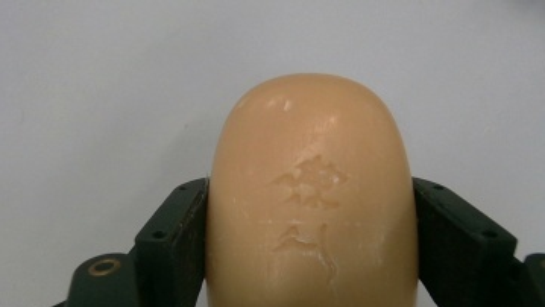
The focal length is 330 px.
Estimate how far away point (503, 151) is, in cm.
15.0
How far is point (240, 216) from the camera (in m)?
0.079
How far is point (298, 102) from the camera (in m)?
0.085
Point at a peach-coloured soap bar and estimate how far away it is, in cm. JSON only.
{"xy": [313, 230], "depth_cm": 7.5}
